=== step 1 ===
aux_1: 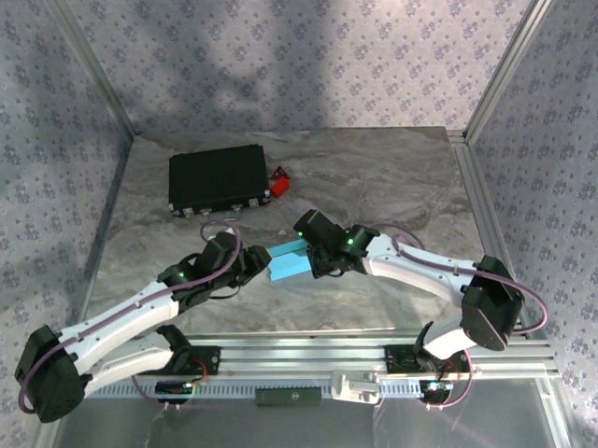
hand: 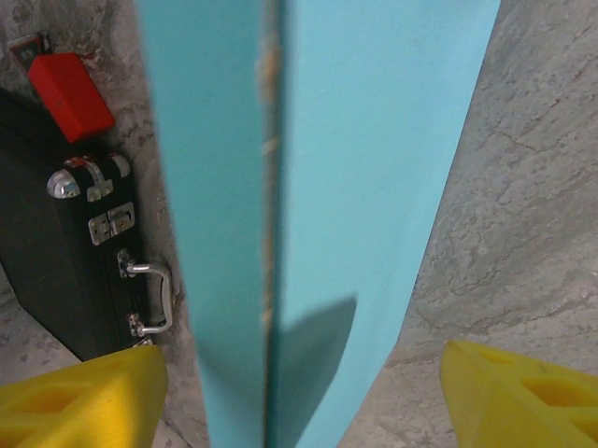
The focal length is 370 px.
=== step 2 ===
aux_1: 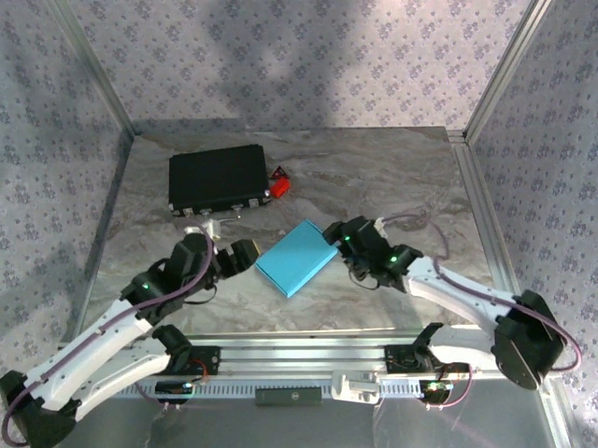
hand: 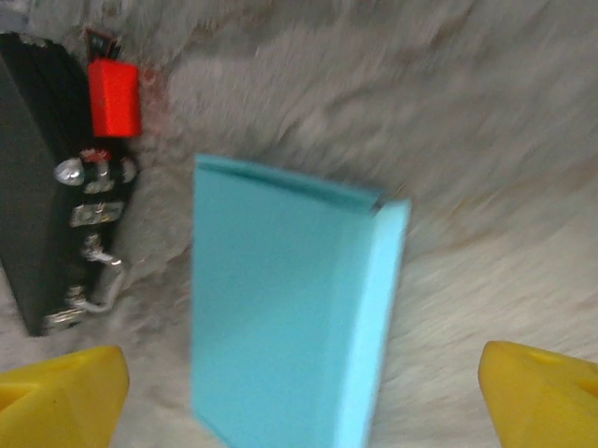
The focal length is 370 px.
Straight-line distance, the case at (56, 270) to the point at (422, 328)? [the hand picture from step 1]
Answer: 0.324 metres
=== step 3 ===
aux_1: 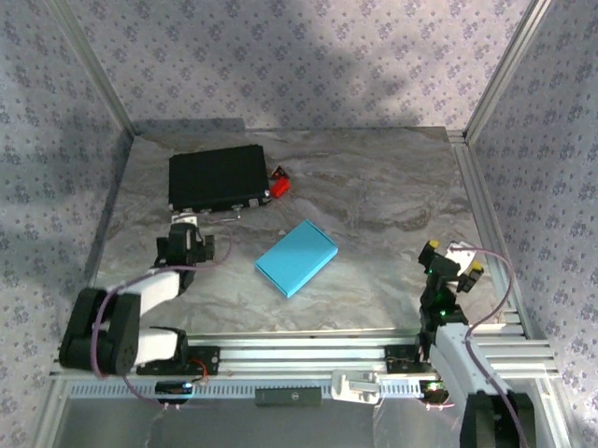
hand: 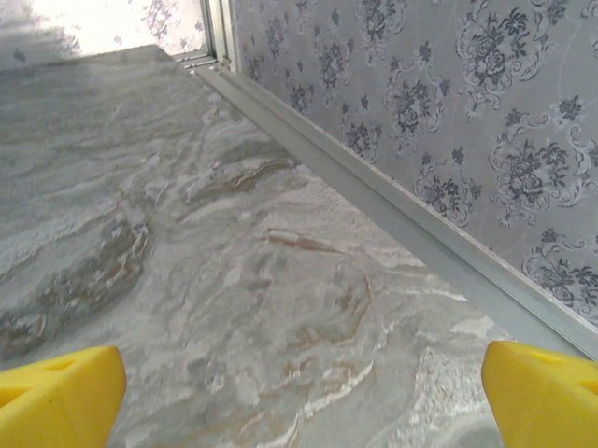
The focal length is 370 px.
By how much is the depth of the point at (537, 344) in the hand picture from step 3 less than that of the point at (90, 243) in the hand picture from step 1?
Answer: 0.092 metres
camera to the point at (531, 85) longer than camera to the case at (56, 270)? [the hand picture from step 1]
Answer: no
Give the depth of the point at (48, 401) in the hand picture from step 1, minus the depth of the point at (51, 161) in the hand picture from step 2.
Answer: -0.224 metres
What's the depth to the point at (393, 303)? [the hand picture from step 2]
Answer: 0.190 metres
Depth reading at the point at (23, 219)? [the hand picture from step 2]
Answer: 0.375 metres
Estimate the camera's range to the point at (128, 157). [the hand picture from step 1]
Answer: 0.310 metres
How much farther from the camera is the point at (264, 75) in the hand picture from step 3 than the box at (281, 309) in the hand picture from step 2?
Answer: 0.313 metres
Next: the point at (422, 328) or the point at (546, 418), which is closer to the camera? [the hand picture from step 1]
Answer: the point at (546, 418)
